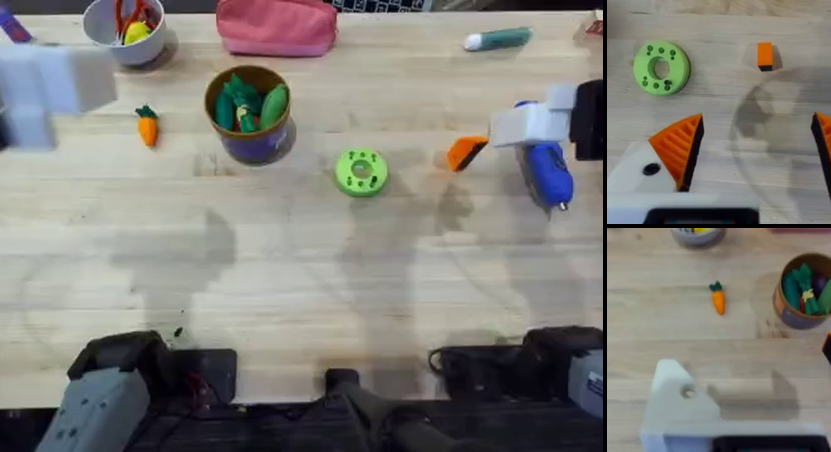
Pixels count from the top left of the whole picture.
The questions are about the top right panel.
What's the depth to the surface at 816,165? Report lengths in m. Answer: 0.363 m.
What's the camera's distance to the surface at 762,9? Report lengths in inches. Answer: It's roughly 14.2 in from the lens.
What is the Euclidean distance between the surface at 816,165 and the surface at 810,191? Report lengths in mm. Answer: About 48 mm apart.
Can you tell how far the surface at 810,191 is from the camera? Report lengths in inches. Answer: About 14.5 in from the camera.
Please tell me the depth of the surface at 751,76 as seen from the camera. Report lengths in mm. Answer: Maybe 374 mm.
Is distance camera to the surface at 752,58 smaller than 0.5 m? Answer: Yes
